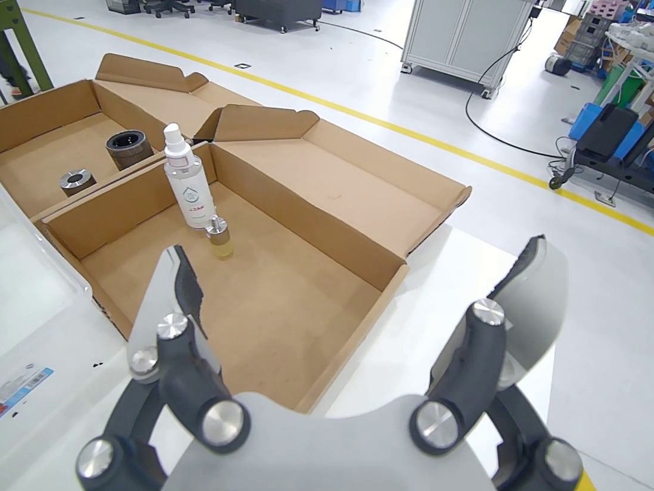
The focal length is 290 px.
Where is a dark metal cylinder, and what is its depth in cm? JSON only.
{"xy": [128, 147], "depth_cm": 37.1}
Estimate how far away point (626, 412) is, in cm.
86.6
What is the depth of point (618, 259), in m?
1.352
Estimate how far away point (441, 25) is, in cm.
246.4
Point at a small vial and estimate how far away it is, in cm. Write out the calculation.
Location: (218, 233)
Endpoints: (212, 215), (227, 258)
Apparent size = sqrt((227 - 212)^2 + (258 - 215)^2) = 46 px
True size ≈ 5.7 cm
Distance = focal length * true size / apparent size = 290 * 5.7 / 46 = 35.9 cm
